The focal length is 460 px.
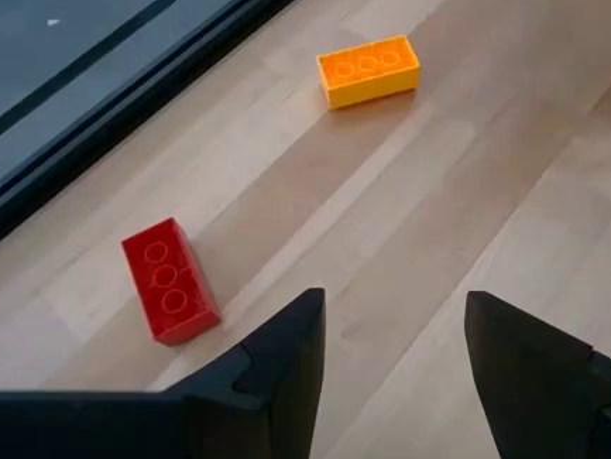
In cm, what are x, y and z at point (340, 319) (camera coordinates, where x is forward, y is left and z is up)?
(25.2, -2.0, -5.0)

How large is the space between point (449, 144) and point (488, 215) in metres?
0.06

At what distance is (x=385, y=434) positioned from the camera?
0.730ft

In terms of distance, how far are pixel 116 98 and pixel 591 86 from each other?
0.33 meters

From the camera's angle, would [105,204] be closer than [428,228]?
No

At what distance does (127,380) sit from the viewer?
0.834ft

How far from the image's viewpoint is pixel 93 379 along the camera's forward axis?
257 mm

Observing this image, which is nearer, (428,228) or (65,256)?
(428,228)

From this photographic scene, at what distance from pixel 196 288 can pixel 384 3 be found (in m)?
0.27

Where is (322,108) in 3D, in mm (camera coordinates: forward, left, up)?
(322, -13, 85)

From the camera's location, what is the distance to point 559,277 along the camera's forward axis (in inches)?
9.62

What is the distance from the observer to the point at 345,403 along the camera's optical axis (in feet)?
0.76

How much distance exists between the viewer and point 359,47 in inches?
12.24

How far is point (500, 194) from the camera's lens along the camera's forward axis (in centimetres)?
27.3

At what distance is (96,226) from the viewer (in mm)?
302

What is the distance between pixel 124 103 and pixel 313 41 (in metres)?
0.15

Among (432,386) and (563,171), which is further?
(563,171)

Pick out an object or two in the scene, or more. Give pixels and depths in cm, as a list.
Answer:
- orange brick [367,71]: 30.2 cm
- red brick [171,277]: 25.6 cm
